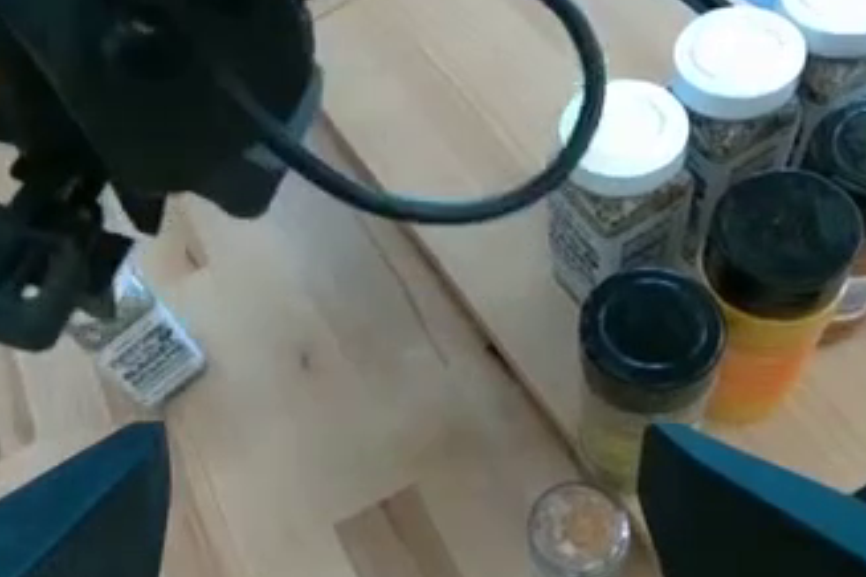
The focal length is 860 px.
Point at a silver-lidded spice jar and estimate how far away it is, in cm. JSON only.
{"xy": [149, 358], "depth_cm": 44.5}
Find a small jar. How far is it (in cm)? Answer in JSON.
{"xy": [785, 218], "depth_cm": 26.9}
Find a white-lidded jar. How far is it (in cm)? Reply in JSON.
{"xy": [740, 54], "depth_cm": 30.9}
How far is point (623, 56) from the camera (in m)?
0.458
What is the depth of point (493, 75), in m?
0.473
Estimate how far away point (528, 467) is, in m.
0.409
